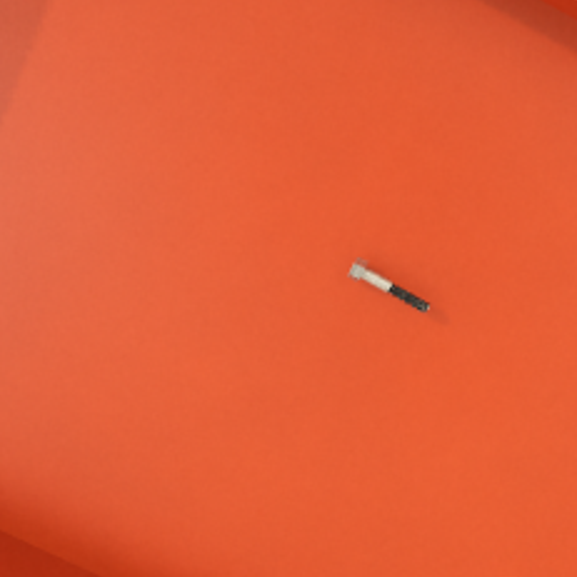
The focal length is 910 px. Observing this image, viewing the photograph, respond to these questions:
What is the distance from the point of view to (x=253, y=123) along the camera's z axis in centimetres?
20.9

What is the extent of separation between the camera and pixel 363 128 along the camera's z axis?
0.672 ft

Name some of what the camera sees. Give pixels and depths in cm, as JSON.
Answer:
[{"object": "bolt", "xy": [385, 286], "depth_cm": 20.7}, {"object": "tray", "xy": [176, 186], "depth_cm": 21.4}]

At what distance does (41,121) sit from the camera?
21.6 cm

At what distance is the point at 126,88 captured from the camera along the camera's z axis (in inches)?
8.34
